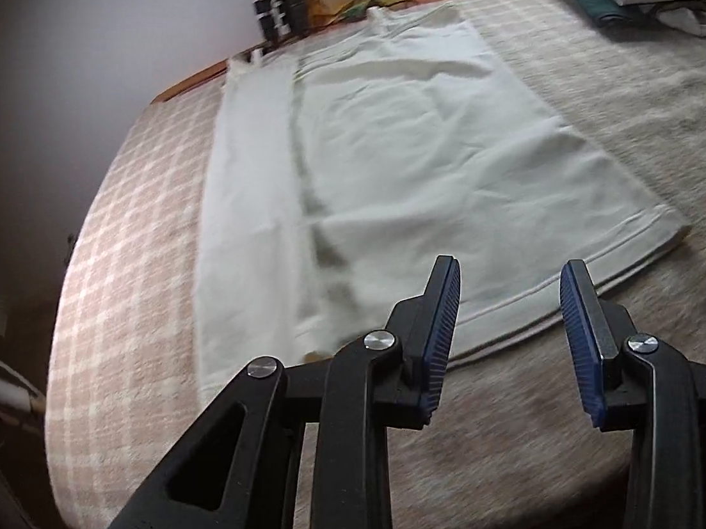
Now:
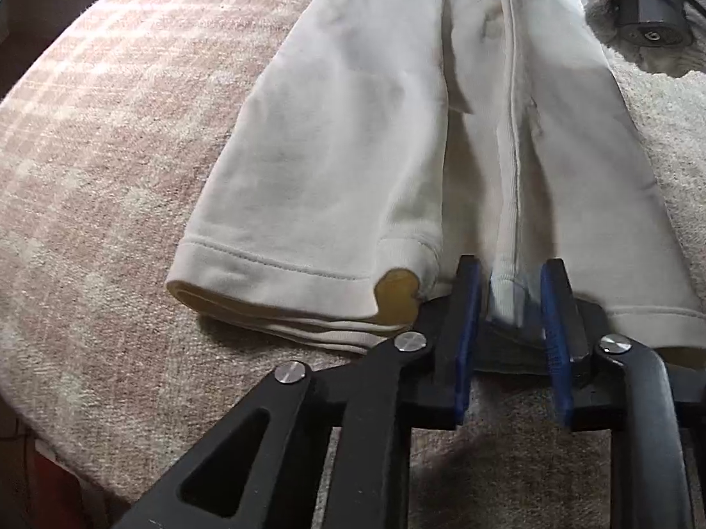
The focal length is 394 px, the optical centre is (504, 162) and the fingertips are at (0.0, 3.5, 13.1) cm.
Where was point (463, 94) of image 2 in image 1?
[322, 202]
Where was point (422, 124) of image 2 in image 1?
[295, 246]
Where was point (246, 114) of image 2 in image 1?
[199, 299]
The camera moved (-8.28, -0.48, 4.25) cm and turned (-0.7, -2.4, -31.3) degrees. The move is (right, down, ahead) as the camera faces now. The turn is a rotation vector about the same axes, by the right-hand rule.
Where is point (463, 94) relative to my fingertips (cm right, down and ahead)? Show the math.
Same point in image 1: (322, 202)
Lens distortion: too large to triangulate
Depth by eye ≈ 19.0 cm
Right of the camera = (x - centre x) * depth / focal length = (463 - 504) * 19.0 / 394 = -2.0 cm
Down from the camera = (y - centre y) * depth / focal length = (94 - 162) * 19.0 / 394 = -3.3 cm
From the fingertips = (right, down, depth) - fingertips = (-2.0, -3.3, 19.0) - (0.0, 3.5, 13.1) = (-2.0, -6.8, 5.9) cm
Would closing now pinch that exact spot? no
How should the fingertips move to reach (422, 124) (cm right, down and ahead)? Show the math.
Same point in image 1: (295, 246)
Lens distortion: too large to triangulate
Depth by eye ≈ 15.6 cm
Right of the camera = (x - centre x) * depth / focal length = (422 - 504) * 15.6 / 394 = -3.2 cm
Down from the camera = (y - centre y) * depth / focal length = (124 - 162) * 15.6 / 394 = -1.5 cm
From the fingertips = (right, down, depth) - fingertips = (-3.2, -1.5, 15.6) - (0.0, 3.5, 13.1) = (-3.2, -5.0, 2.5) cm
Would closing now pinch that exact spot? no
